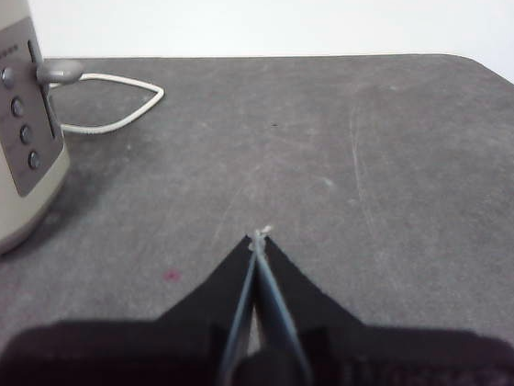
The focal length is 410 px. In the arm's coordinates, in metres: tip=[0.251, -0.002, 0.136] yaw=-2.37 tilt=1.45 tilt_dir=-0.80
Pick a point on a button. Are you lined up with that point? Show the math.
Button: pixel (8, 77)
Where the gripper would land if it went straight down: below the picture
Gap right in the picture ≈ -0.168 m
Gap up in the picture ≈ 0.162 m
Picture right, in the arm's axes = (cos(yaw), sin(yaw)) = (cos(-2.37), sin(-2.37)) = (-0.717, -0.697)
Picture up, in the arm's axes = (-sin(yaw), cos(yaw)) = (0.697, -0.717)
Move = gap right * picture right + gap up * picture up = -0.168 * (-0.717, -0.697) + 0.162 * (0.697, -0.717) = (0.233, 0.001) m
Goal = tip + move = (0.251, -0.002) + (0.233, 0.001) = (0.484, -0.001) m
Length of the move = sqrt(0.233^2 + 0.001^2) = 0.233 m
Lined up (within 0.02 m)? 0.233 >= 0.02, so no
